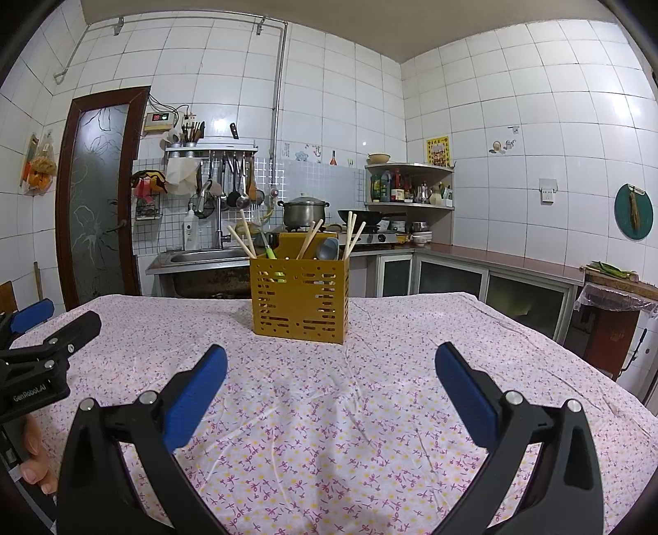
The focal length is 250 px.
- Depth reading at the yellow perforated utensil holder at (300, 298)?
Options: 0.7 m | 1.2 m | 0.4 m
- 0.4 m
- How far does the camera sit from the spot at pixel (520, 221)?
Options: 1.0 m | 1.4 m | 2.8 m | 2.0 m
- 1.4 m
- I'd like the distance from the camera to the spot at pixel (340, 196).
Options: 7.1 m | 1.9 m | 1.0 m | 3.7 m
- 1.9 m
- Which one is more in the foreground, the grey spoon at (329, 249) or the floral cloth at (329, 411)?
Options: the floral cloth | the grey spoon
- the floral cloth
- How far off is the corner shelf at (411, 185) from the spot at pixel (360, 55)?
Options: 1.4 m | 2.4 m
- 1.4 m
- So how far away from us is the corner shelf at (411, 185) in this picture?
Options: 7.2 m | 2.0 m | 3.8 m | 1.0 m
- 2.0 m
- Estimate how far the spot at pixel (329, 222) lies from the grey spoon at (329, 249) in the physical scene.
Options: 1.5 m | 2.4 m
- 1.5 m
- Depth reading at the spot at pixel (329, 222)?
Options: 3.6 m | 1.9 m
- 1.9 m
